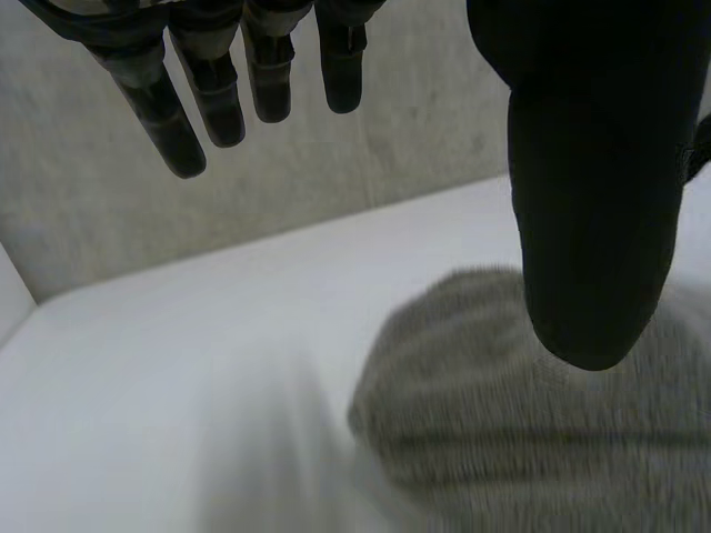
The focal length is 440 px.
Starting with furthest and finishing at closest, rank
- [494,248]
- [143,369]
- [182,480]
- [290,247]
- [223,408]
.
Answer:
1. [290,247]
2. [494,248]
3. [143,369]
4. [223,408]
5. [182,480]

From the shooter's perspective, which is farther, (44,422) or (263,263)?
(263,263)

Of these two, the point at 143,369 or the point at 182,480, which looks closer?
the point at 182,480

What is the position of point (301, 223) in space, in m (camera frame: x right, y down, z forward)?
(-0.095, -0.080, 0.754)

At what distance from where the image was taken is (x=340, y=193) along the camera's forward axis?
0.753 m

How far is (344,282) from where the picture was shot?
536 millimetres

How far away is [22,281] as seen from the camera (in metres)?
0.660

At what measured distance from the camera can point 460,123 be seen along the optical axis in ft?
2.501

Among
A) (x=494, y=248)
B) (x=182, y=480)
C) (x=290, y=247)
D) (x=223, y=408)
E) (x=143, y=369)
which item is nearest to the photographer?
(x=182, y=480)

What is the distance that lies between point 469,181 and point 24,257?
2.443 feet

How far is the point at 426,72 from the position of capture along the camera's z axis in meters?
0.714

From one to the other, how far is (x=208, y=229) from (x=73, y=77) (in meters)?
0.274

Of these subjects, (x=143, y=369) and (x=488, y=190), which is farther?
(x=488, y=190)

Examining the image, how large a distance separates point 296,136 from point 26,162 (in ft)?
1.272

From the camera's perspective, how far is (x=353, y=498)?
0.265 meters

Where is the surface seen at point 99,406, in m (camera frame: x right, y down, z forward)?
(-0.231, 0.123, 0.388)

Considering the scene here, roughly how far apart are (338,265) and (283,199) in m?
0.208

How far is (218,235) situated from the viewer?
2.381 feet

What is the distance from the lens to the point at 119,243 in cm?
68.9

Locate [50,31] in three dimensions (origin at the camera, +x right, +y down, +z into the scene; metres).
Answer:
(-0.402, -0.314, 0.568)

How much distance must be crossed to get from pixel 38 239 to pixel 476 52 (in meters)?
0.755

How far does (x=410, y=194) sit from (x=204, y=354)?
1.588 feet

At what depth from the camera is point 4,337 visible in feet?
1.871
